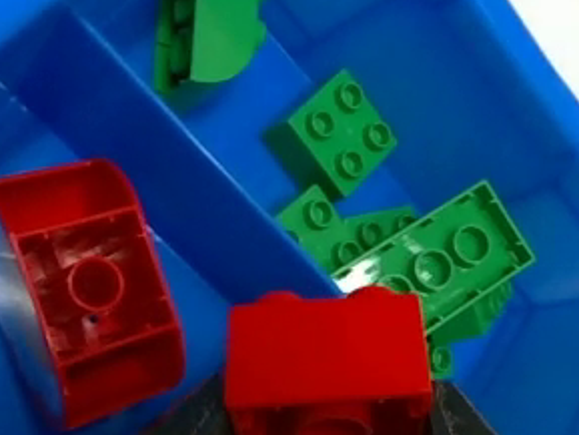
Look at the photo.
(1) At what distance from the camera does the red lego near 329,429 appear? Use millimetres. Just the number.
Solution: 129
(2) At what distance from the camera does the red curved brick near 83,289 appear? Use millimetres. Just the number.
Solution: 189
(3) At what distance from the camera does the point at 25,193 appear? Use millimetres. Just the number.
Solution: 196
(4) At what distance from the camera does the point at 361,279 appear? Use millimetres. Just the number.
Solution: 241
